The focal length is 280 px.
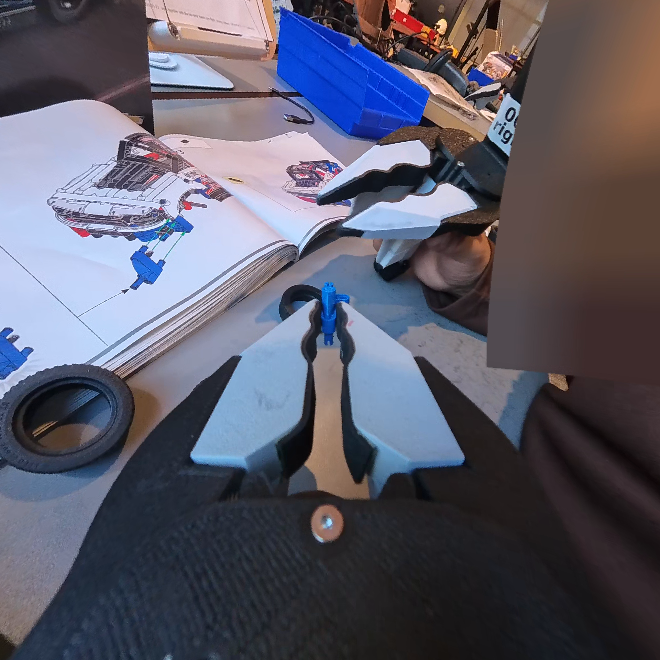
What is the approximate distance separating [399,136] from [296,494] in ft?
0.786

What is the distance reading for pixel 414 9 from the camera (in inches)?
171.76

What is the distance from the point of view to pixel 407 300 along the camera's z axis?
0.962 ft

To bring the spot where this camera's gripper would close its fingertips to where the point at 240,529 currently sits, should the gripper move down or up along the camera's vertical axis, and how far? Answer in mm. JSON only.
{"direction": "down", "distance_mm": 50}

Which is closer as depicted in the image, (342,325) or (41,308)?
(342,325)

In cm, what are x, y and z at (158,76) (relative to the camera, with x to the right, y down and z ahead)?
(-24.2, -35.9, 39.3)

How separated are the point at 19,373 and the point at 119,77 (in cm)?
26.7

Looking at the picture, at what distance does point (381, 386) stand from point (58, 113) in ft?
0.987

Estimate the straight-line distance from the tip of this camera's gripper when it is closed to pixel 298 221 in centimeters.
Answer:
13.9

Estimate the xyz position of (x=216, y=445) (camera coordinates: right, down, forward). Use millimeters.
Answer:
(-27, 28, 67)

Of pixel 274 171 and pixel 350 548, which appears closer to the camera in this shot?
pixel 350 548

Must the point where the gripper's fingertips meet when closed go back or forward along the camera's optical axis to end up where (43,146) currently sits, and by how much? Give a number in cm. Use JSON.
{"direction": "forward", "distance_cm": 3.3}

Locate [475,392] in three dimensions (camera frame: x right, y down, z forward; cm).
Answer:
(12.9, 5.6, 24.7)

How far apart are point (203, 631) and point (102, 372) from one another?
0.120 metres

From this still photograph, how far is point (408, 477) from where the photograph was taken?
6.0 cm

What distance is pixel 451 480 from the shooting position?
0.060 metres

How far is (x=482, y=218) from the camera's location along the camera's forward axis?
0.599ft

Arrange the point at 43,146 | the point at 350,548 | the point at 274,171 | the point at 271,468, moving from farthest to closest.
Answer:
1. the point at 274,171
2. the point at 43,146
3. the point at 271,468
4. the point at 350,548

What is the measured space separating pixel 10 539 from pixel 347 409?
142 mm

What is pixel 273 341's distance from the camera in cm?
10.2

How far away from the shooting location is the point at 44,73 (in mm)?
203

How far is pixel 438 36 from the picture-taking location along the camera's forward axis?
4.237 meters

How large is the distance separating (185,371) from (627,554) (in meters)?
0.279

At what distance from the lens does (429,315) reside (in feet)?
0.956

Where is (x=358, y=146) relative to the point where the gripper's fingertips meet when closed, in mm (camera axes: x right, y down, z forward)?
(54, -338, 380)

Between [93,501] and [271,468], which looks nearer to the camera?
[271,468]

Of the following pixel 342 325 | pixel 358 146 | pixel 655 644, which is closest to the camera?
pixel 342 325
